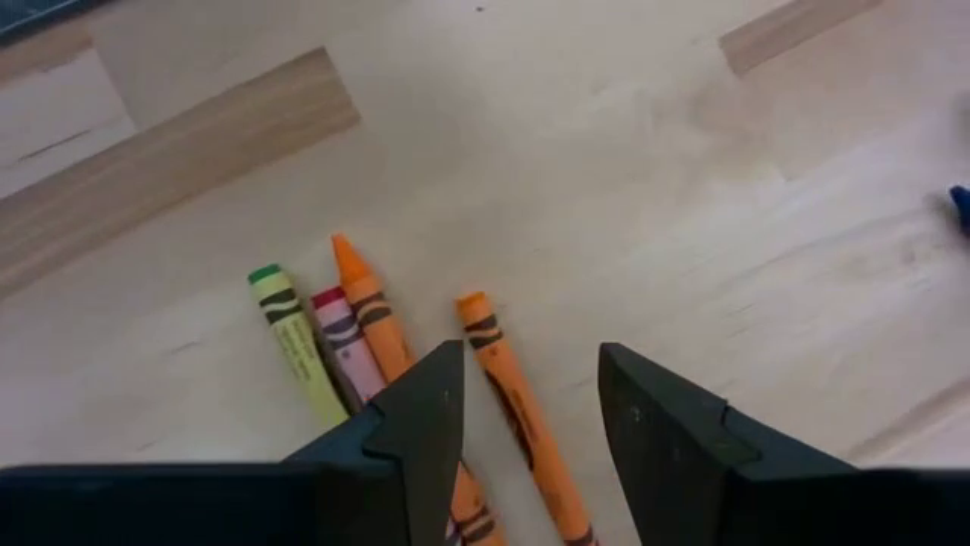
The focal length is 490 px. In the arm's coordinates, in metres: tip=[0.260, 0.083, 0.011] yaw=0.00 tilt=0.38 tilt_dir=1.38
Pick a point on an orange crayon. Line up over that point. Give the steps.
Orange crayon: pixel (487, 338)
Spot straight below the gripper: (522, 351)
Error right in the picture ~ -0.010 m
Error up in the picture ~ 0.004 m
Picture right, in the arm's axes = (cos(yaw), sin(yaw)) = (cos(0.00), sin(0.00)) = (1.000, 0.000)
Picture up, in the arm's axes = (-sin(yaw), cos(yaw)) = (0.000, 1.000)
Move = error right * picture right + error up * picture up = -0.010 * (1.000, 0.000) + 0.004 * (0.000, 1.000) = (-0.010, 0.004) m
New position = tip + move = (0.260, 0.083) + (-0.010, 0.004) = (0.250, 0.087) m
Length of the move = sqrt((-0.010)**2 + 0.004**2) = 0.011 m
Lined up before moving (within 0.02 m)? 0.011 < 0.02, so yes
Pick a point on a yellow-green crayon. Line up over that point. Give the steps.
Yellow-green crayon: pixel (275, 293)
Spot straight below the gripper: (522, 351)
Error right in the picture ~ -0.062 m
Error up in the picture ~ 0.015 m
Picture right, in the arm's axes = (cos(yaw), sin(yaw)) = (cos(0.00), sin(0.00)) = (1.000, 0.000)
Picture up, in the arm's axes = (-sin(yaw), cos(yaw)) = (0.000, 1.000)
Move = error right * picture right + error up * picture up = -0.062 * (1.000, 0.000) + 0.015 * (0.000, 1.000) = (-0.062, 0.015) m
New position = tip + move = (0.260, 0.083) + (-0.062, 0.015) = (0.198, 0.098) m
Length of the move = sqrt((-0.062)**2 + 0.015**2) = 0.064 m
Lined up before moving (within 0.02 m)? 0.064 >= 0.02, so no
